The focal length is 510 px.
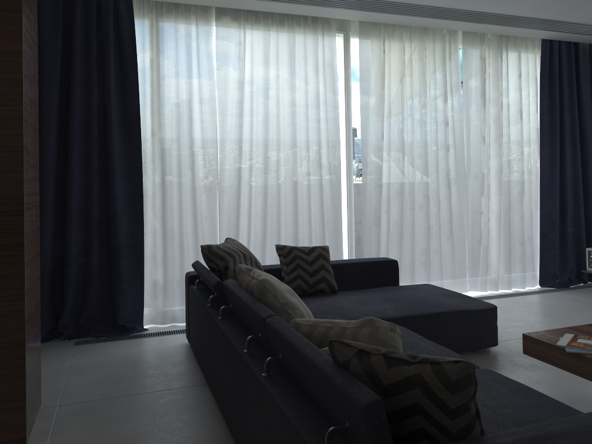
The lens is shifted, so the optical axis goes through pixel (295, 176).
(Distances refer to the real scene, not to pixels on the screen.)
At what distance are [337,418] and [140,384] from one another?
1886 mm

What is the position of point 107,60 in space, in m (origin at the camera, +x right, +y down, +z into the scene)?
(-1.42, -0.87, 3.85)

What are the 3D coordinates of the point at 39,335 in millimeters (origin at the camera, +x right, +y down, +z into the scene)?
(-1302, 808, 2593)

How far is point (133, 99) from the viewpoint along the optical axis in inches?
155

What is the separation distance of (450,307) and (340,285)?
88 cm

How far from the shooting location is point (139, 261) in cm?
395

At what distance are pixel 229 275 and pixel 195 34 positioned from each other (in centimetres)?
210

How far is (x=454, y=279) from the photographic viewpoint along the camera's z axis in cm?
487

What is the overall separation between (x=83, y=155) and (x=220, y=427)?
2.34 meters

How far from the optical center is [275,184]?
4.37m

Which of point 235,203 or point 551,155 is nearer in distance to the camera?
point 235,203

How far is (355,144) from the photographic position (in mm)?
4814

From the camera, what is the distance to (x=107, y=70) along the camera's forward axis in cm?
385

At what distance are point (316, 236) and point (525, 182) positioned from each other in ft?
7.65

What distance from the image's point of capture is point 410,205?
15.6ft

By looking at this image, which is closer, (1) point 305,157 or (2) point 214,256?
(2) point 214,256

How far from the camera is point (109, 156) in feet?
12.6

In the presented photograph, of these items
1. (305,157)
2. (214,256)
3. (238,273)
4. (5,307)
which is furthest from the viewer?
(305,157)

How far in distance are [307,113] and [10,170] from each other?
2.68m

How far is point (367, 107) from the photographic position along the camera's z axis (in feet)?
15.1

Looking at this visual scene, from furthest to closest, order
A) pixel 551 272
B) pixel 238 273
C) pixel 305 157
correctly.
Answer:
1. pixel 551 272
2. pixel 305 157
3. pixel 238 273

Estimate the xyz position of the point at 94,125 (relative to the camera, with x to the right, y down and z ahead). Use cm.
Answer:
(-151, -38, 382)

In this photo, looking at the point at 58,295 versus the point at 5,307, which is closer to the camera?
the point at 5,307
